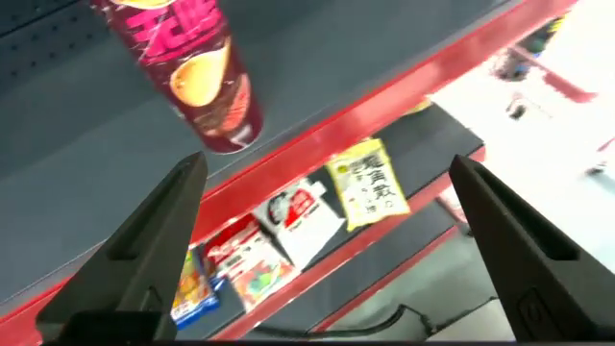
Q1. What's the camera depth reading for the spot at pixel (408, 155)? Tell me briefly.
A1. 0.726 m, roughly.

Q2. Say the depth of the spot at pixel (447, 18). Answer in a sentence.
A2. That's 0.318 m.

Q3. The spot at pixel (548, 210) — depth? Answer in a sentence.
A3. The depth is 1.139 m.

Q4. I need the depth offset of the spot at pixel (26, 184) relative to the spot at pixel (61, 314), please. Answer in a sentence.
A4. The spot at pixel (26, 184) is 0.247 m farther back.

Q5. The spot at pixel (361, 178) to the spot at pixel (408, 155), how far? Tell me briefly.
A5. 0.134 m

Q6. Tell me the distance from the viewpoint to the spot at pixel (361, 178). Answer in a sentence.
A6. It's roughly 0.686 m from the lens.

